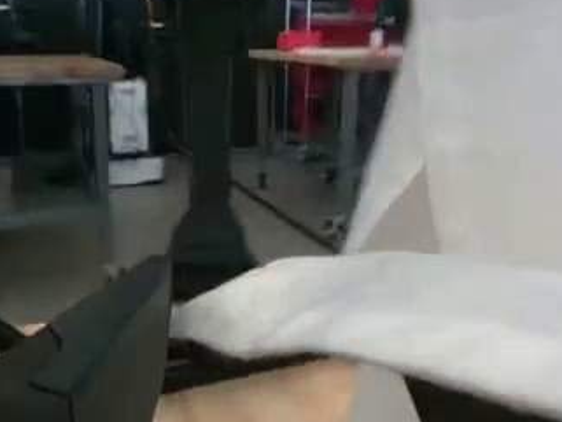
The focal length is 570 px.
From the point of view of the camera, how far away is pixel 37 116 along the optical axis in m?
3.125

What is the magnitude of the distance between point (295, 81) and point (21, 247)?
2201mm

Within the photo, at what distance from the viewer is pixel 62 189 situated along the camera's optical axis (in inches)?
109.17

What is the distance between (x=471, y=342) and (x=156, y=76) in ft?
12.351

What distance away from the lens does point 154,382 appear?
0.294 feet

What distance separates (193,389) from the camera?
56.7 centimetres

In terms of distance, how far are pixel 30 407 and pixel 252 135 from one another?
4419 mm

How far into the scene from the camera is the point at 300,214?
11.181 ft

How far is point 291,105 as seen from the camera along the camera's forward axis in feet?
13.545

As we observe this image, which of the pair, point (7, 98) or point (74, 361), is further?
point (7, 98)

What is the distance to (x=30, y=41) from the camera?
3.490 meters

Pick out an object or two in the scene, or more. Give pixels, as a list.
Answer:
- black post [207,90]

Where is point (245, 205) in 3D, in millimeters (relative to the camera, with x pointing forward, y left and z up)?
(3637, 229, 36)

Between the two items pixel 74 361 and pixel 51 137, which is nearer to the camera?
pixel 74 361

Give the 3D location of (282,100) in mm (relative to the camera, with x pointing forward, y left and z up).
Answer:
(4137, -6, 803)

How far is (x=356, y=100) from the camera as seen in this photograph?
3.278m

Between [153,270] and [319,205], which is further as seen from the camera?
[319,205]

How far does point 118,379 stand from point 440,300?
0.161ft
